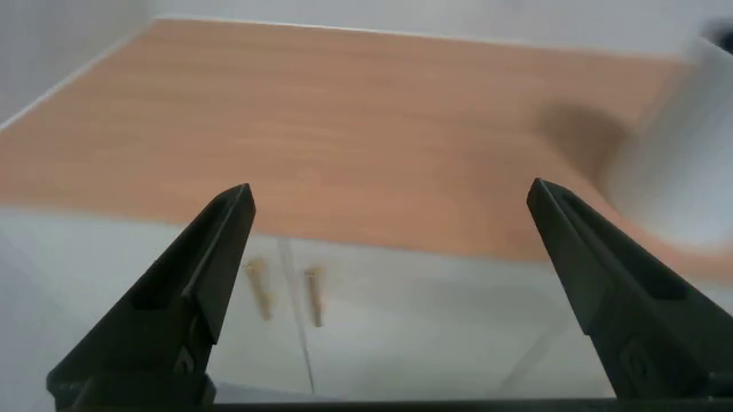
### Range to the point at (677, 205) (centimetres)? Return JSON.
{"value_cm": 41.9}

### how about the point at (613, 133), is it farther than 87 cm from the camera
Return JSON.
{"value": false}

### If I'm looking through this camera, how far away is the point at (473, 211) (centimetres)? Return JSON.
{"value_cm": 46.7}

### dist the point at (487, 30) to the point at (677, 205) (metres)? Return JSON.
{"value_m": 0.587}

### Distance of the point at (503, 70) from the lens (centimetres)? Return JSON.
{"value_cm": 75.5}

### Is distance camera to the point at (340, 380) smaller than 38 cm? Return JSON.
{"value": false}

